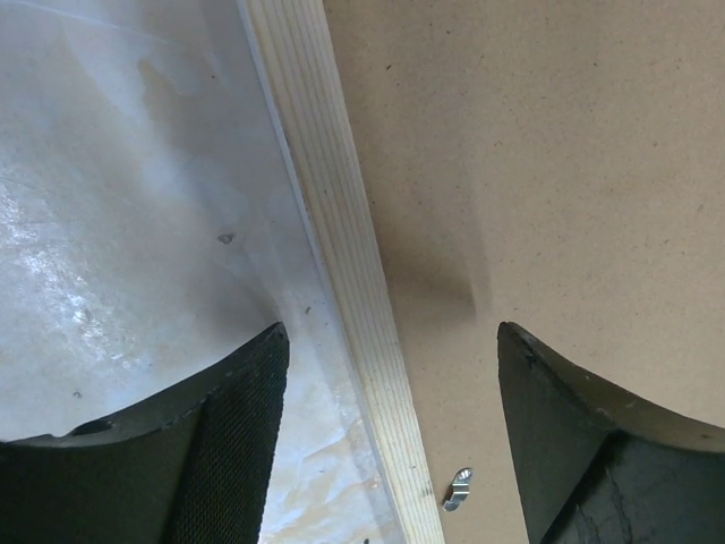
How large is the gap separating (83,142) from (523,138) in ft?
0.370

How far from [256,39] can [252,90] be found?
0.038 ft

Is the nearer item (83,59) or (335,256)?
(83,59)

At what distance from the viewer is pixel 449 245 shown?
149 millimetres

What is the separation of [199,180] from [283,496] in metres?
0.126

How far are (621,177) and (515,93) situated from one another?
51 mm

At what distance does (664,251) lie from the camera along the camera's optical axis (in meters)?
0.173

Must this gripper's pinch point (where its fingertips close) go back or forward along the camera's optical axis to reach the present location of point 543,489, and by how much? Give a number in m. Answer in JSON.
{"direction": "back", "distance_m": 0.047}

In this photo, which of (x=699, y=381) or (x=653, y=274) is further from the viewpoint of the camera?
(x=699, y=381)

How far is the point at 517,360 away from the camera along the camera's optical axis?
122 mm

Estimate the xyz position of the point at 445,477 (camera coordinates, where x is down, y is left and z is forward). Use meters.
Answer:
(0.086, -0.035, 0.203)

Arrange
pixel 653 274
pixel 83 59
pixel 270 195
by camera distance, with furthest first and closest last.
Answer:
pixel 653 274, pixel 270 195, pixel 83 59

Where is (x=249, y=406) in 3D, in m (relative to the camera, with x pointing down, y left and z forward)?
(0.029, 0.024, 0.108)

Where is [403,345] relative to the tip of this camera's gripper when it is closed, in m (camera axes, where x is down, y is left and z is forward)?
(0.005, -0.004, 0.014)

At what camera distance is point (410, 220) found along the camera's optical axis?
0.466 feet

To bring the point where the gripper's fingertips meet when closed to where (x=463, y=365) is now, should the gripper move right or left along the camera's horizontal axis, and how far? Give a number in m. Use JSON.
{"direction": "right", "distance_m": 0.027}

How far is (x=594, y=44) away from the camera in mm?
130

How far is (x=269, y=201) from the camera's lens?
0.131 meters

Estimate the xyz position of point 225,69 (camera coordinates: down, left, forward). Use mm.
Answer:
(-46, 31, 113)

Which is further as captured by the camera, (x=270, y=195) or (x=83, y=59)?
(x=270, y=195)

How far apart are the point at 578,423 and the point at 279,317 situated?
0.302 ft

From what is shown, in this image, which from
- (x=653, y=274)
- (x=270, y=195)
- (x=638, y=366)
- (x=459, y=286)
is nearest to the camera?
(x=270, y=195)

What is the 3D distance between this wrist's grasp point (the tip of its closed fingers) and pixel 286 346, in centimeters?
3.2

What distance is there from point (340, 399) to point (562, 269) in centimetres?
9.0

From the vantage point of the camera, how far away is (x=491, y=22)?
0.121 m

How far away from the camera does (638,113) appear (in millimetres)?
144

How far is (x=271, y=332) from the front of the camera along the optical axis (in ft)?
0.442
